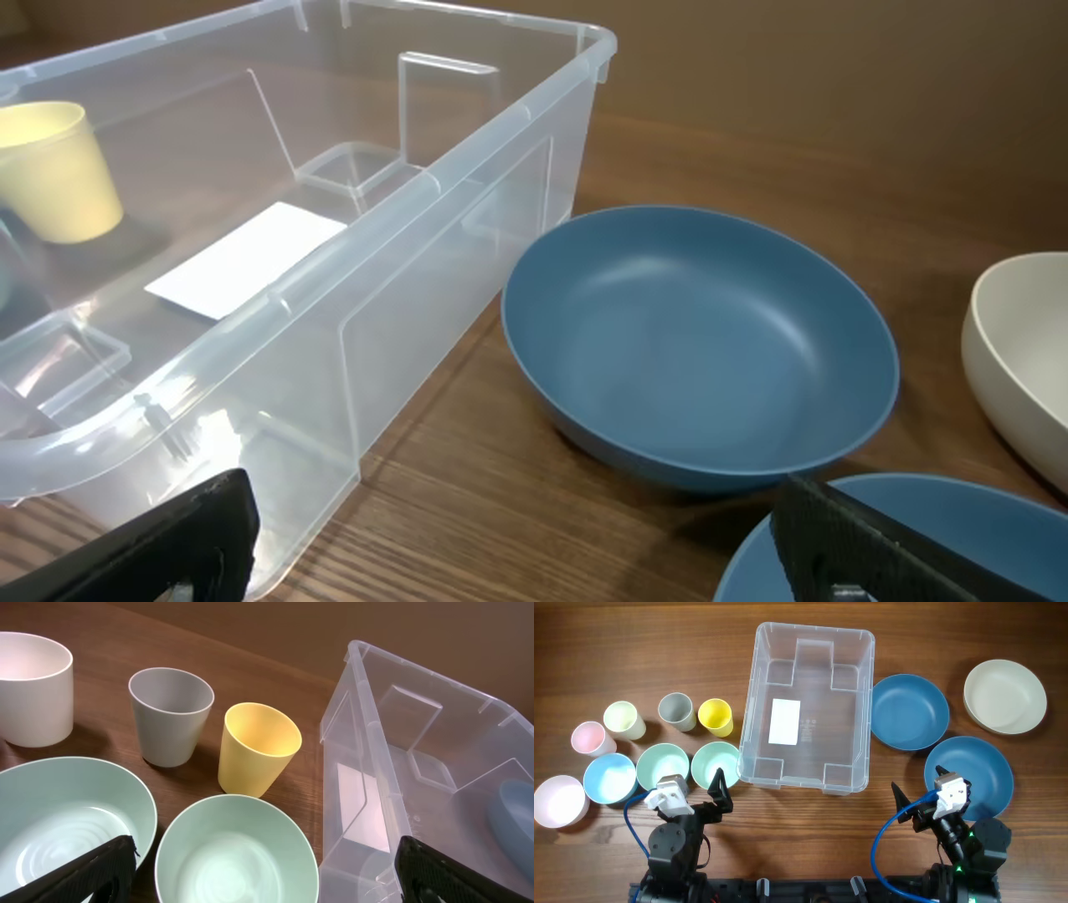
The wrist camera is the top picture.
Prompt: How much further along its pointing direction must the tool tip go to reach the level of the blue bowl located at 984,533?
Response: 8.0 centimeters

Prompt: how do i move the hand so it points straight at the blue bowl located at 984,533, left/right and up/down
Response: 17.5 centimeters right, then 9.6 centimeters down

